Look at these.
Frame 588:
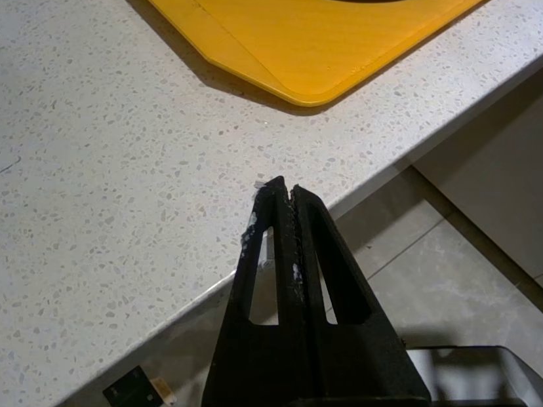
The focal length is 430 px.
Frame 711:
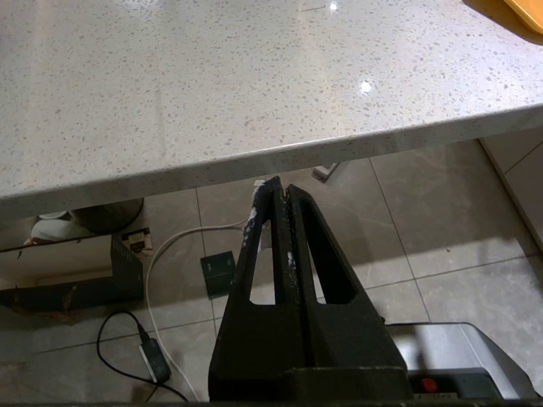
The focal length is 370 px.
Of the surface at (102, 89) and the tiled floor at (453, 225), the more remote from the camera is the tiled floor at (453, 225).
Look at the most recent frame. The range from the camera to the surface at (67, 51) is 32.0 cm.
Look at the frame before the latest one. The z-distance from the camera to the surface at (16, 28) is 32.3 cm.
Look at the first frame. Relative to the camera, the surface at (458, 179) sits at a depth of 102.9 cm.
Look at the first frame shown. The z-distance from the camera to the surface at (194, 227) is 25.6 cm.
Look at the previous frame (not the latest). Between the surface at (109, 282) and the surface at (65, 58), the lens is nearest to the surface at (109, 282).
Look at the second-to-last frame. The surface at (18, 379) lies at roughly 21.4 cm from the camera.
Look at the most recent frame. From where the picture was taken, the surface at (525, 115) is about 32.3 cm away.
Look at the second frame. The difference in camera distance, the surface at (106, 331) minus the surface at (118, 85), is 69.4 cm.
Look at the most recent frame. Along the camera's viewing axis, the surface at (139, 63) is 31.7 cm out.
